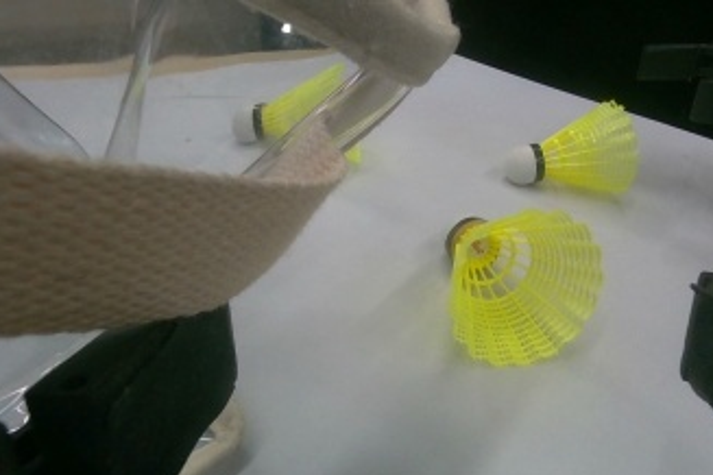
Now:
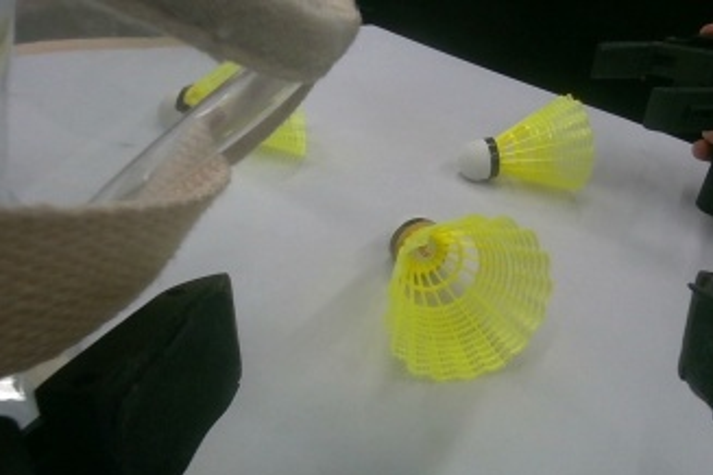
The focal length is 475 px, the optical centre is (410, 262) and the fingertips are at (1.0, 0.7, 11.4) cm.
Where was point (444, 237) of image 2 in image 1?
[497, 234]
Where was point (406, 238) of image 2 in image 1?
[462, 235]
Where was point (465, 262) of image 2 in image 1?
[517, 257]
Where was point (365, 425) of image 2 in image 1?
[430, 403]
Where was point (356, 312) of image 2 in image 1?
[416, 303]
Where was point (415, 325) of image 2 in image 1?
[473, 315]
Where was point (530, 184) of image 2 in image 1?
[574, 187]
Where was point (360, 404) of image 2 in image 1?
[424, 384]
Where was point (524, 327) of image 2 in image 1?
[576, 317]
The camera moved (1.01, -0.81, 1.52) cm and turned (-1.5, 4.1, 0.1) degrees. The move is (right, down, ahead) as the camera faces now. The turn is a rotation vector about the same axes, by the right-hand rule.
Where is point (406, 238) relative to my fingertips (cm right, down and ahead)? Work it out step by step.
In image 1: (462, 235)
Lens distortion: small
Without the rotation = (462, 235) rotated by (1.5, -4.1, -0.1) degrees = (428, 223)
Parallax in x = 428 - 406 = 22 px
Pixels from centre = 428 - 410 = 18 px
Depth = (focal length * move right - pixels from centre * move ahead) / parallax = (475 * 1.01 - 18 * 1.52) / 22 = (479.75 - 27.36) / 22 = 452.39 / 22 = 20.6 cm
Right of the camera = (x - centre x) * depth / focal length = (406 - 410) * 20.6 / 475 = -0.2 cm
Down from the camera = (y - centre y) * depth / focal length = (238 - 262) * 20.6 / 475 = -1.0 cm
From the fingertips = (right, down, depth) - fingertips = (-0.2, -1.0, 20.6) - (1.0, 0.7, 11.4) = (-1.2, -1.7, 9.2) cm
Is that point where the fingertips would close? no
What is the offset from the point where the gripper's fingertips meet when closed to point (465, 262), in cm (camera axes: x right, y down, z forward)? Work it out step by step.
In image 1: (517, 257)
Lens distortion: small
Without the rotation = (517, 257) rotated by (1.5, -4.1, -0.1) degrees = (482, 245)
Parallax in x = 482 - 465 = 17 px
Pixels from centre = 482 - 410 = 72 px
Depth = (focal length * move right - pixels from centre * move ahead) / parallax = (475 * 1.01 - 72 * 1.52) / 17 = (479.75 - 109.44) / 17 = 370.31 / 17 = 21.8 cm
Right of the camera = (x - centre x) * depth / focal length = (465 - 410) * 21.8 / 475 = 2.5 cm
Down from the camera = (y - centre y) * depth / focal length = (262 - 262) * 21.8 / 475 = 0.0 cm
From the fingertips = (right, down, depth) - fingertips = (2.5, 0.0, 21.8) - (1.0, 0.7, 11.4) = (1.5, -0.7, 10.4) cm
Is that point where the fingertips would close? no
